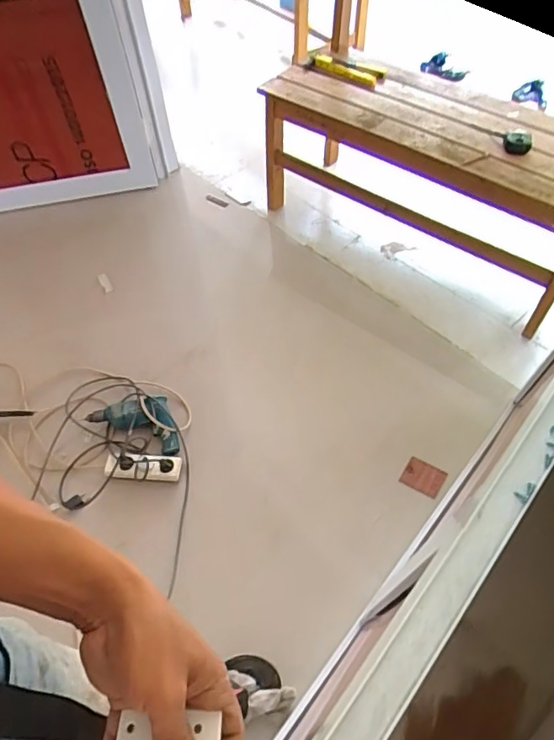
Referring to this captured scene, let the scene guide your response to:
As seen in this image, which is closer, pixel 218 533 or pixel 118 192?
pixel 218 533

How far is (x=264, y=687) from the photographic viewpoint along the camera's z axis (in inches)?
41.56

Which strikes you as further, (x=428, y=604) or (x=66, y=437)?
(x=66, y=437)

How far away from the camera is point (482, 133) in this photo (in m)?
1.524

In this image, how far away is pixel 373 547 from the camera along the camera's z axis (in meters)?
1.346

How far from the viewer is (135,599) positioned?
1.121 feet

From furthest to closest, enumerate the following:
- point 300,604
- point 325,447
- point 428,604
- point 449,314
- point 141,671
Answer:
point 449,314 → point 325,447 → point 300,604 → point 428,604 → point 141,671

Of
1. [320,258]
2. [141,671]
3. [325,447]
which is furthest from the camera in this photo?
[320,258]

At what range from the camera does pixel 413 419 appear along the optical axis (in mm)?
1440

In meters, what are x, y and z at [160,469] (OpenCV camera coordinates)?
(-0.294, 0.251, 1.308)

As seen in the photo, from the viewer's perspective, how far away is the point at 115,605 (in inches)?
13.47

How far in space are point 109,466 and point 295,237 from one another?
1.118m

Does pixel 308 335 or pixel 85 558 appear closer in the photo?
pixel 85 558

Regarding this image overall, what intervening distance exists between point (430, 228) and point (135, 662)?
155.0 centimetres

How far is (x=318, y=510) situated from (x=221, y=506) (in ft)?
0.895

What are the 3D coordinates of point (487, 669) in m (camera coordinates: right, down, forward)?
(0.436, 0.621, 1.078)

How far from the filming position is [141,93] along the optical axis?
1.496 m

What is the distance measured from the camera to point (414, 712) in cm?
107.9

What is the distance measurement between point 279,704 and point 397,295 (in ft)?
3.950

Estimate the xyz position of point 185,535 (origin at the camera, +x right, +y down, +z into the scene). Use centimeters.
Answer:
(-23.1, 41.8, 131.2)

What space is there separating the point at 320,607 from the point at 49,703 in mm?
995

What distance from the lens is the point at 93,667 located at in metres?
0.351

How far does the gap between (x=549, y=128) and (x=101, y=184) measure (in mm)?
1500
